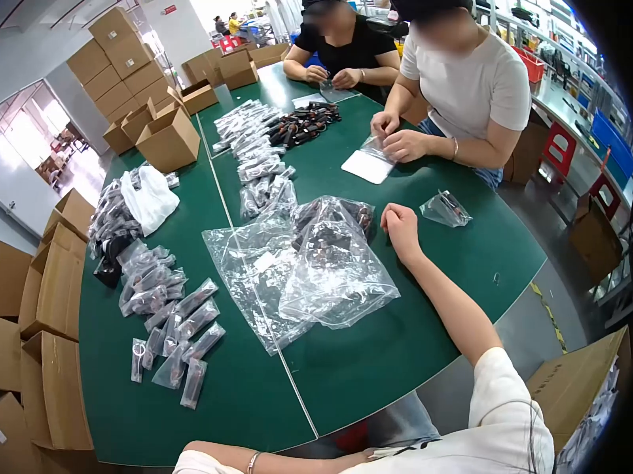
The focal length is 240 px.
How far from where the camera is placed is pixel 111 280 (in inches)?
19.22

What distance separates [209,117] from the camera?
0.921 metres

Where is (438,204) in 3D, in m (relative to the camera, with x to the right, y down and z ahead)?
(0.261, -0.068, 0.464)

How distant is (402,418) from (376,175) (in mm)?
537

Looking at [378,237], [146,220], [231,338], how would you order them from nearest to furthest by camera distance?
[231,338] < [378,237] < [146,220]

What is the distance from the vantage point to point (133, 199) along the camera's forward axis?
1.774ft

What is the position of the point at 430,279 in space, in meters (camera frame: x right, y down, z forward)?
(0.186, 0.066, 0.360)

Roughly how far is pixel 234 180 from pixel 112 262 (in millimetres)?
416

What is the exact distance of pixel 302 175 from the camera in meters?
0.588

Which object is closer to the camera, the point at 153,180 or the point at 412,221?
the point at 412,221

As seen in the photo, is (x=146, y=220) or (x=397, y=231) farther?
(x=146, y=220)

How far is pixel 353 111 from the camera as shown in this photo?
0.735 meters

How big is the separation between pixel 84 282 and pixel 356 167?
900mm

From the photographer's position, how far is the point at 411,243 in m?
0.386

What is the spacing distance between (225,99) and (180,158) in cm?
52.3

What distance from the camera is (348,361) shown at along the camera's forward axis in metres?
0.354

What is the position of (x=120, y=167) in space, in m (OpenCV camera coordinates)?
(-0.992, -0.378, 0.909)

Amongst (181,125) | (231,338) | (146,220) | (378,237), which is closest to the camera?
(231,338)

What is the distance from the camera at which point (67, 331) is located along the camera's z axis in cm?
71.6

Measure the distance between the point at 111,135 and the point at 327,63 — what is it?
1.135 meters

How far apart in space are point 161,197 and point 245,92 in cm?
76.9

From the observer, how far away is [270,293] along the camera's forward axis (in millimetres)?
435

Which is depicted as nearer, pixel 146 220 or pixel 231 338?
pixel 231 338
